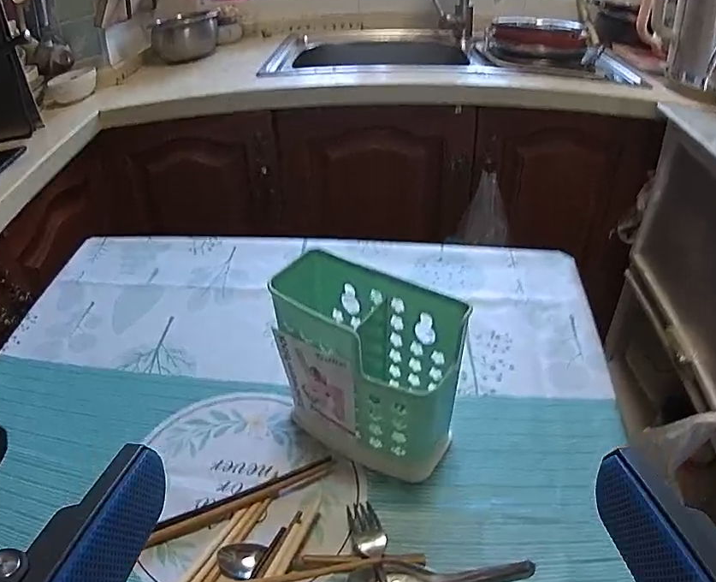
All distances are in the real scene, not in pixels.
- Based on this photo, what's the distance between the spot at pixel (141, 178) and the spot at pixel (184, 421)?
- roughly 900 mm
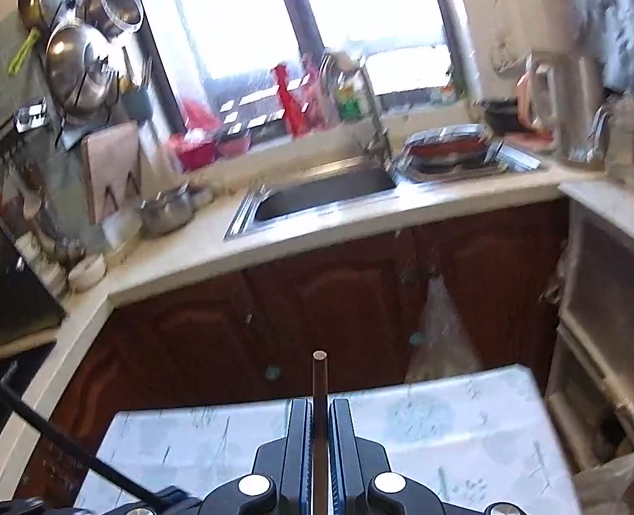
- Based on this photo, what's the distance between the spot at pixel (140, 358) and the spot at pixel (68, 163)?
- roughly 800 mm
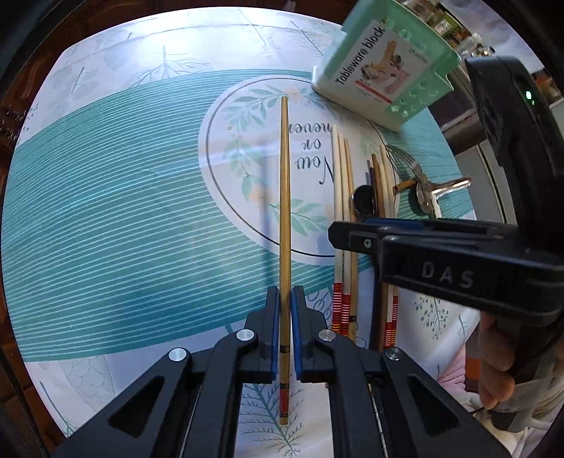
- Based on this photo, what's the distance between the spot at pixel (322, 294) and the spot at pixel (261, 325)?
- roughly 79 mm
